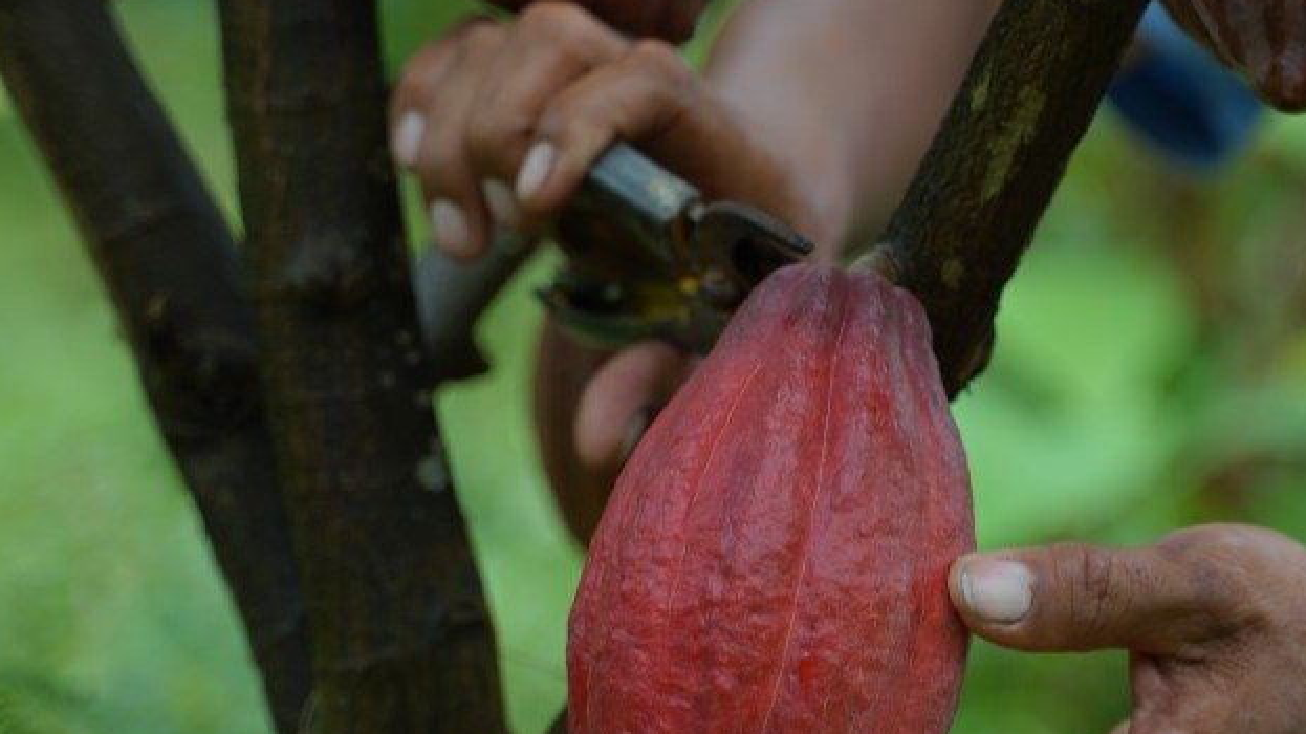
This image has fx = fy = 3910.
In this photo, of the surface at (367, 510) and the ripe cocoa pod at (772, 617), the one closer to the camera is the ripe cocoa pod at (772, 617).
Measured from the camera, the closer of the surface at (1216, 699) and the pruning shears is the surface at (1216, 699).
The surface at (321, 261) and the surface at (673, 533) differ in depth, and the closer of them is the surface at (673, 533).
